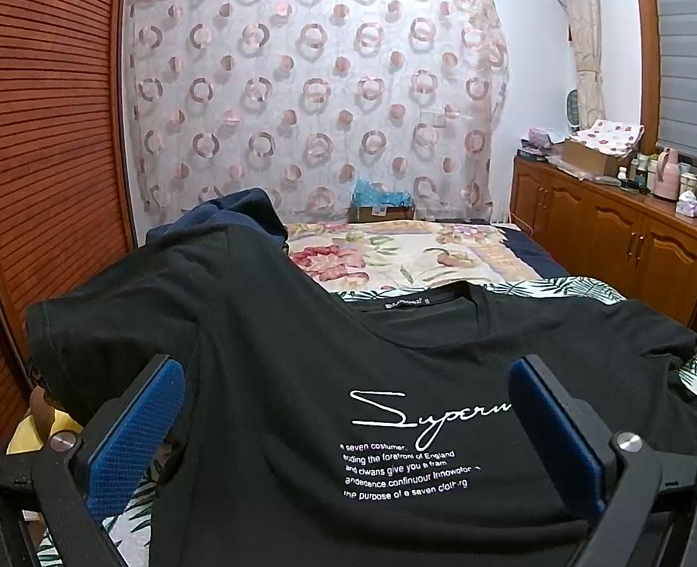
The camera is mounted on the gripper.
Query: Please compute the straight-line distance between the black T-shirt near (292,364) and pixel (315,25).
Result: Approx. 2.089 m.
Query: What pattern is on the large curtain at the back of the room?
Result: Rings and dots
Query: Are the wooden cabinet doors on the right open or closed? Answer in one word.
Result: Closed
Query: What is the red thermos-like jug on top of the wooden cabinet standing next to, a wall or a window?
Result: The jug is pink, not red; it's by the window
Query: closer one? the black T-shirt near (292,364) / the spot near (229,208)
Result: The black T-shirt.
